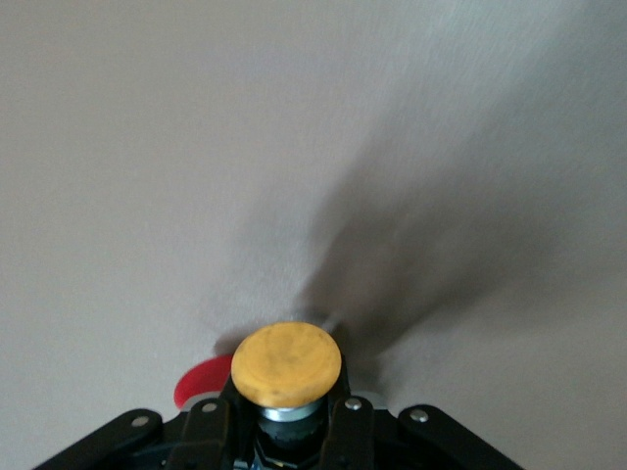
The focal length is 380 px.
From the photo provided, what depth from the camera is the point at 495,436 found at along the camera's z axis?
16.9cm

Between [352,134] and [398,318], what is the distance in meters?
0.082

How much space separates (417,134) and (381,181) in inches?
0.89

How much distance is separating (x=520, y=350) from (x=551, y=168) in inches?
2.91

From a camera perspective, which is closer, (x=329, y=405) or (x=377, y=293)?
(x=329, y=405)

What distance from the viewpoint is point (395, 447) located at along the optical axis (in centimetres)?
10.4

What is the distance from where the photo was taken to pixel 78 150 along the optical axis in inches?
7.72

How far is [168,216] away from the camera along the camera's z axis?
7.49 inches

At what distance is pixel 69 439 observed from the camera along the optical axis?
267mm

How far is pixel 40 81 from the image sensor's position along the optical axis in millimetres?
191

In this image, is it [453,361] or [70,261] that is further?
[70,261]

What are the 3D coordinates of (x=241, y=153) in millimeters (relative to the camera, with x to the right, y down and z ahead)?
(-33, -37, 169)

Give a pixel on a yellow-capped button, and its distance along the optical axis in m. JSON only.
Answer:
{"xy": [286, 365], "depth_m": 0.124}

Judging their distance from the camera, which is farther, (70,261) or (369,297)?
(70,261)

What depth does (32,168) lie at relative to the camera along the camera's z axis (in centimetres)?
20.9

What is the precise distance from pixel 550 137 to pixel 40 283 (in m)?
0.279

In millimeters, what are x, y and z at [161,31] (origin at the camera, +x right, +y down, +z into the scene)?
(-68, -90, 165)

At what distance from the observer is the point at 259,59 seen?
155 millimetres
